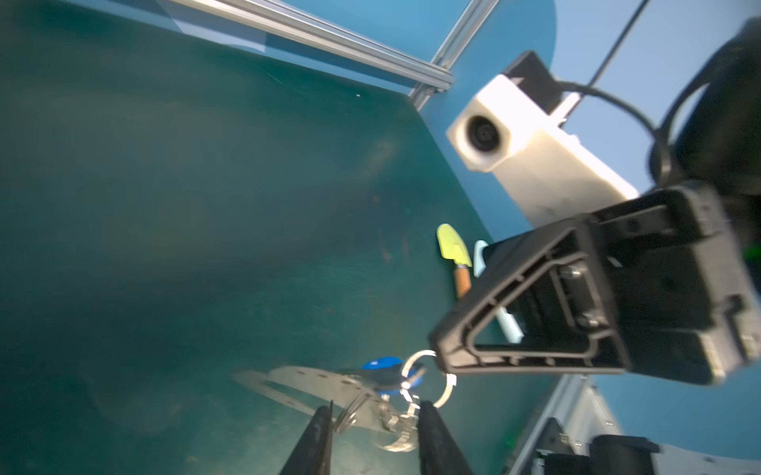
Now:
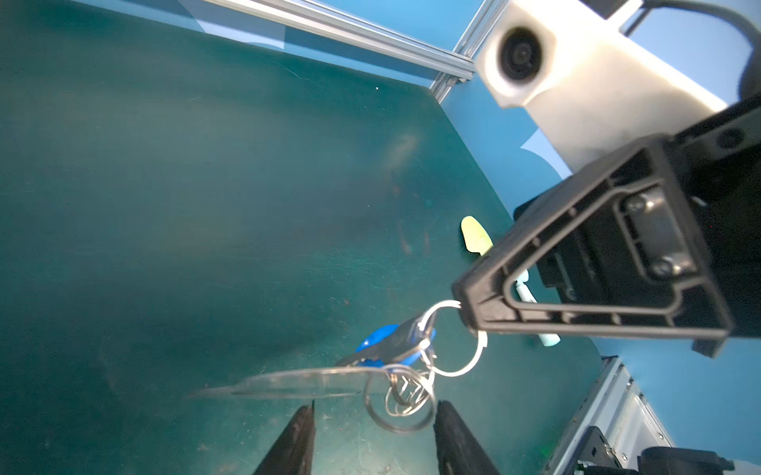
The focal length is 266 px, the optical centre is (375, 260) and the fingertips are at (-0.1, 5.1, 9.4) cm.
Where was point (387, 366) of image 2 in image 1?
[376, 391]
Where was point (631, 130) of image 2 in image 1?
[570, 198]
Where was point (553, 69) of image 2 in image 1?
[509, 152]
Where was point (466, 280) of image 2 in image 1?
[438, 333]
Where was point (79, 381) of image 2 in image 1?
[61, 399]
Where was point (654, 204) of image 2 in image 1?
[580, 272]
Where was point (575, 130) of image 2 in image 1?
[529, 191]
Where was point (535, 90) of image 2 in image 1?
[496, 163]
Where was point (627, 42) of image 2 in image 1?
[564, 136]
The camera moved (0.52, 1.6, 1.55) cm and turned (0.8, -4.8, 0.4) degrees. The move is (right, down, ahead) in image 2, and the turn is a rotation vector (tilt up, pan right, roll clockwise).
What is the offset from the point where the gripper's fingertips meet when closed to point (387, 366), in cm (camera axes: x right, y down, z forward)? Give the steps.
Match in image 1: (376, 391)
Lens distortion: small, but non-square pixels can throw off triangulation
Depth by eye ≈ 9.2 cm
Right of the camera ≈ 0.4 cm
Down from the camera ≈ 3.4 cm
From the fingertips = (right, down, depth) − fingertips = (0.4, 3.4, 9.2) − (-0.1, 5.1, 9.4) = (0.5, -1.7, -0.2) cm
Between the fingers? maybe
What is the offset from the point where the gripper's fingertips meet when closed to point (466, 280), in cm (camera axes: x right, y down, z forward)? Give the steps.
Match in image 1: (438, 333)
Lens distortion: small, but non-square pixels can throw off triangulation
Depth by eye ≈ 9.2 cm
Right of the camera = (x − centre x) × depth ÷ focal length = (466 − 375) × 9.2 ÷ 266 = 3.1 cm
Down from the camera = (y − centre y) × depth ÷ focal length = (280 − 260) × 9.2 ÷ 266 = 0.7 cm
From the fingertips = (right, down, depth) − fingertips = (3.1, 0.7, 9.2) − (-0.1, 5.1, 9.4) = (3.2, -4.4, -0.2) cm
Between the fingers? no
